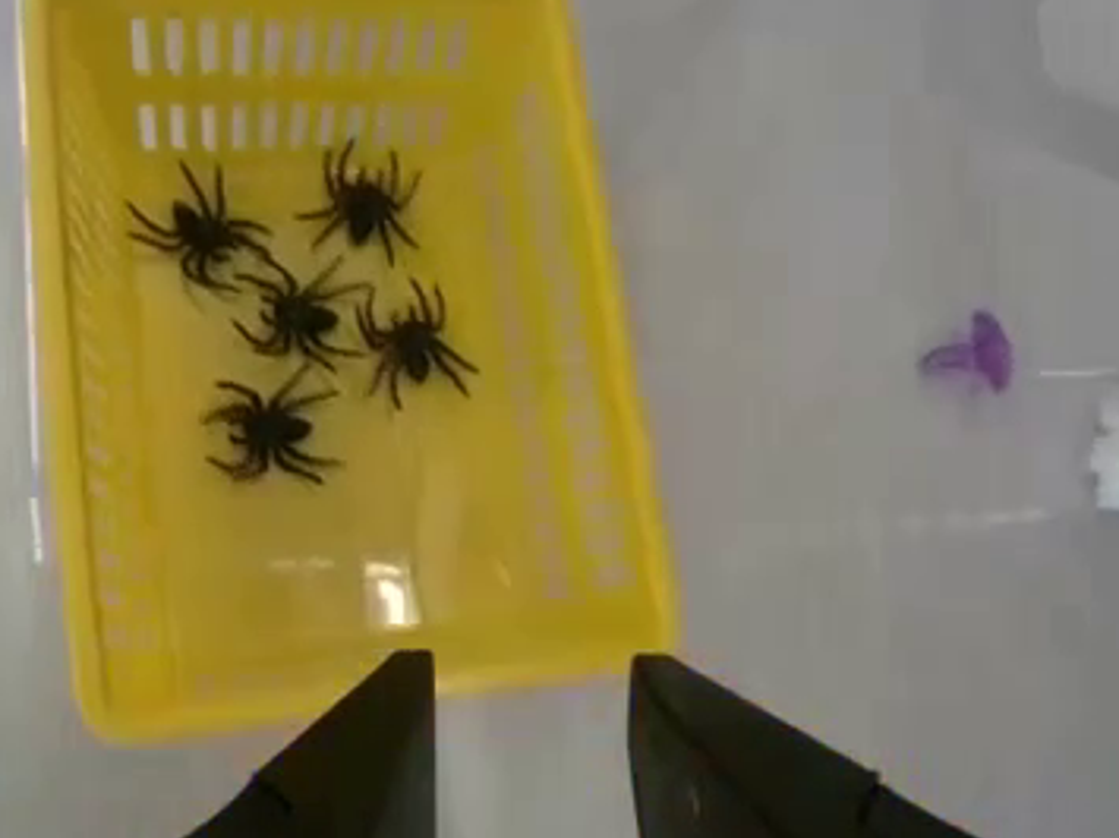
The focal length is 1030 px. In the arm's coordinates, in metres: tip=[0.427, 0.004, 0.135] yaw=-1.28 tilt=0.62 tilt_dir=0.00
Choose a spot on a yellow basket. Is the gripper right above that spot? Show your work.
Yellow basket: at (600, 543)
Spot straight below the gripper: (373, 741)
Gap right in the picture ≈ 0.044 m
Gap up in the picture ≈ 0.041 m
Picture right, in the arm's axes = (cos(yaw), sin(yaw)) = (cos(-1.28), sin(-1.28)) = (0.287, -0.958)
Picture up, in the arm's axes = (-sin(yaw), cos(yaw)) = (0.958, 0.287)
Move = gap right · picture right + gap up · picture up = 0.044 · (0.287, -0.958) + 0.041 · (0.958, 0.287) = (0.052, -0.030) m
Goal = tip + move = (0.427, 0.004) + (0.052, -0.030) = (0.479, -0.026) m
Length of the move = √(0.052² + (-0.030)²) = 0.060 m
Lined up (within 0.02 m)? 0.060 ≥ 0.02, so no
